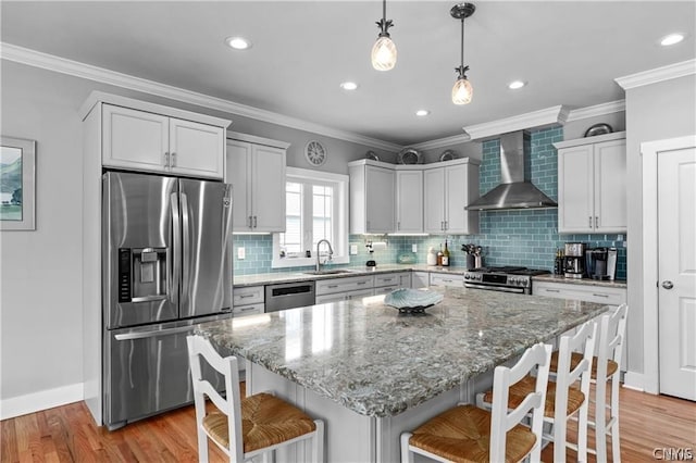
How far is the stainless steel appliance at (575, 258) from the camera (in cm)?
421.9
